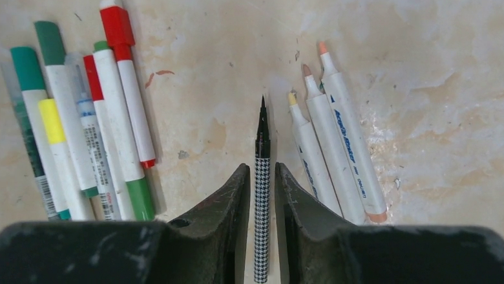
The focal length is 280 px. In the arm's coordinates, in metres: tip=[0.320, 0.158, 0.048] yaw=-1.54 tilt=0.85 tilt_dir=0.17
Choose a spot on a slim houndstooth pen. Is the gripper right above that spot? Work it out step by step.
Slim houndstooth pen: pixel (263, 135)
Spot straight below the gripper: (269, 162)
Error right in the picture: about -0.005 m
Error up in the picture: about 0.016 m
Picture right, in the arm's axes = (cos(yaw), sin(yaw)) = (cos(-1.54), sin(-1.54)) = (0.031, -1.000)
Picture up, in the arm's axes = (-sin(yaw), cos(yaw)) = (1.000, 0.031)
Move = error right * picture right + error up * picture up = -0.005 * (0.031, -1.000) + 0.016 * (1.000, 0.031) = (0.016, 0.005) m
New position = tip + move = (0.320, 0.158) + (0.016, 0.005) = (0.336, 0.163) m
Length of the move = sqrt(0.016^2 + 0.005^2) = 0.017 m
Lined up (within 0.02 m)? 0.017 < 0.02, so yes
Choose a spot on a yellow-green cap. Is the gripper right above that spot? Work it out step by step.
Yellow-green cap: pixel (46, 104)
Spot straight below the gripper: (269, 162)
Error right in the picture: about -0.152 m
Error up in the picture: about 0.036 m
Picture right, in the arm's axes = (cos(yaw), sin(yaw)) = (cos(-1.54), sin(-1.54)) = (0.031, -1.000)
Picture up, in the arm's axes = (-sin(yaw), cos(yaw)) = (1.000, 0.031)
Move = error right * picture right + error up * picture up = -0.152 * (0.031, -1.000) + 0.036 * (1.000, 0.031) = (0.031, 0.153) m
New position = tip + move = (0.320, 0.158) + (0.031, 0.153) = (0.351, 0.311) m
Length of the move = sqrt(0.031^2 + 0.153^2) = 0.156 m
Lined up (within 0.02 m)? 0.156 >= 0.02, so no
